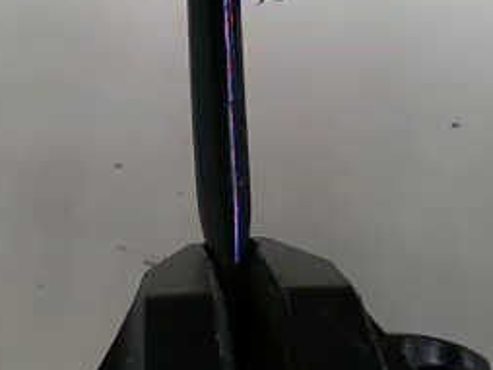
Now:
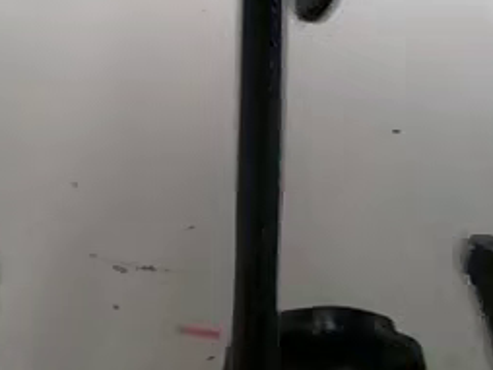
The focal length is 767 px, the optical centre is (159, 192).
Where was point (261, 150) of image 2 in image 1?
moved
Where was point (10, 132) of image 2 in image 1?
[42, 116]
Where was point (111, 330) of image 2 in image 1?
hidden
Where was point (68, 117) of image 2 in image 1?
[104, 101]
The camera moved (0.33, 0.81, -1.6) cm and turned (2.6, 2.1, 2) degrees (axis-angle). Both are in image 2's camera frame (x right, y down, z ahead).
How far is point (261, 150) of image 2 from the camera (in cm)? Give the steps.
Match in image 1: it moved, so can't triangulate
Depth ≈ 10.0 cm
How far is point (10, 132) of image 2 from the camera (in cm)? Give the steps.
Match in image 1: (42, 116)
Lens distortion: small
Corrected for the turn = (42, 116) rotated by (-2.6, -2.1, -2) degrees = (12, 155)
Parallax in y = 155 - 132 = 23 px
Pixels from centre = 155 - 192 = -37 px
Depth = (focal length · move down - pixels from centre · move ahead) / parallax = (767 · 0.81 - (-37) · (-1.6)) / 23 = (621.27 - 59.2) / 23 = 562.07 / 23 = 24.4 cm
